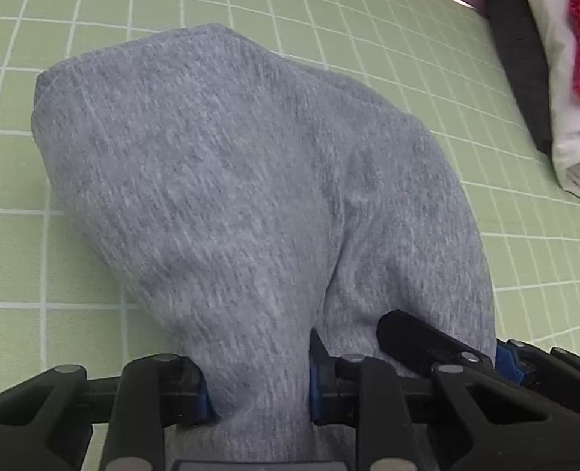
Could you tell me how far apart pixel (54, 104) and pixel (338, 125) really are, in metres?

Estimated: 0.106m.

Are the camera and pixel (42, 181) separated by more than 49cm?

nope

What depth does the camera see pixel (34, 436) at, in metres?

The camera is 0.061m from pixel (34, 436).

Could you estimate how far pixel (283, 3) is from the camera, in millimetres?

I'd estimate 346mm.

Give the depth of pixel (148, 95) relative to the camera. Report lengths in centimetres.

Pixel (148, 95) sits about 12.9cm away.

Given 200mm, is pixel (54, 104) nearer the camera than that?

yep

